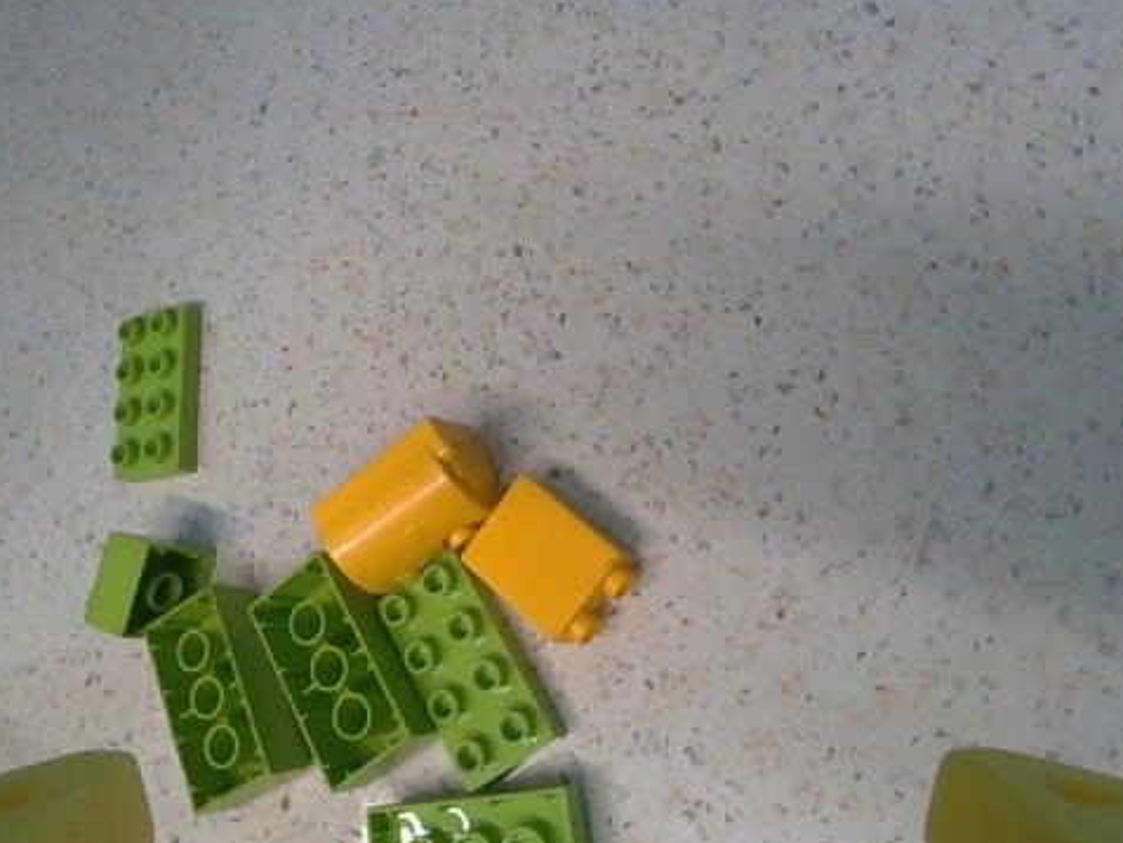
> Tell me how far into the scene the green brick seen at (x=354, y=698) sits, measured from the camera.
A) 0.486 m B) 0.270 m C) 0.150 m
B
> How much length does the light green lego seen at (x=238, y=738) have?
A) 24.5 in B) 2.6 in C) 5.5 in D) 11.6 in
B
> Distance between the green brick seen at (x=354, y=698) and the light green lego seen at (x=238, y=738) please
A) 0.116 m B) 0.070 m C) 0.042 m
C
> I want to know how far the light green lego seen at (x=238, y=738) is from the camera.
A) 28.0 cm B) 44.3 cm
A
